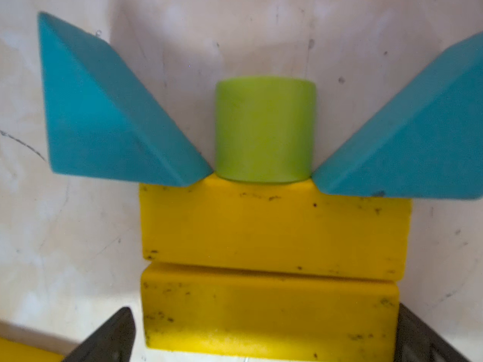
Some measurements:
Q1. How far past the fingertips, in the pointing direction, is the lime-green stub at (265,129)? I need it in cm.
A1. 1.6

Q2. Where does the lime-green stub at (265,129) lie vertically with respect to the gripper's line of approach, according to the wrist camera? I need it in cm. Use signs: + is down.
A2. -6.5

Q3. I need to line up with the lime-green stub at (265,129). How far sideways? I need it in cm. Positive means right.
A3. 0.2

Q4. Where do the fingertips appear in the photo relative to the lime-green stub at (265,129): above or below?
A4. below

